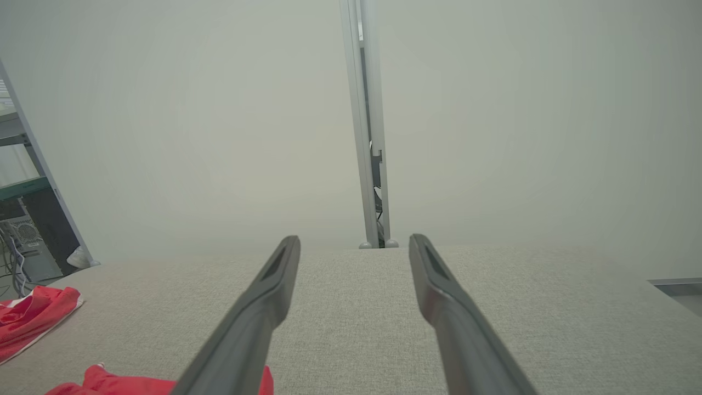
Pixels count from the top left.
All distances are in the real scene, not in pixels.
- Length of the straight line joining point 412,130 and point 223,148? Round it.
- approx. 50cm
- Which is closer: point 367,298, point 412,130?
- point 367,298
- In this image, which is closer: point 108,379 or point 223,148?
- point 108,379
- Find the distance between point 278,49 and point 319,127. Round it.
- approx. 20cm
